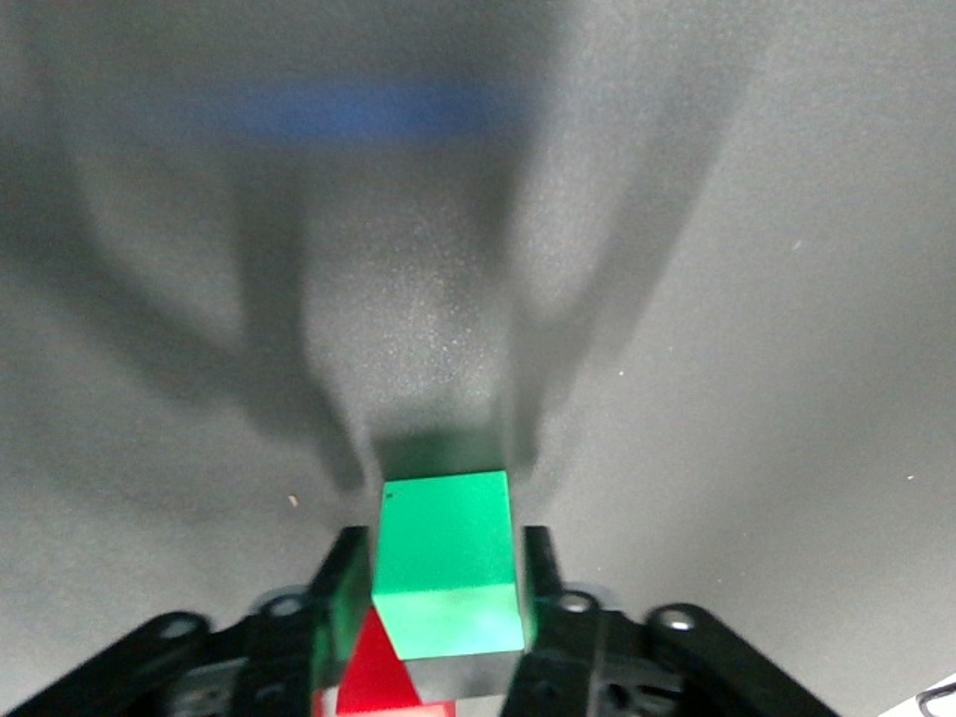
nearer item, the green cube located at (x=445, y=562) vs the red cube located at (x=377, y=677) = The green cube.
the green cube located at (x=445, y=562) est. width = 34 millimetres.
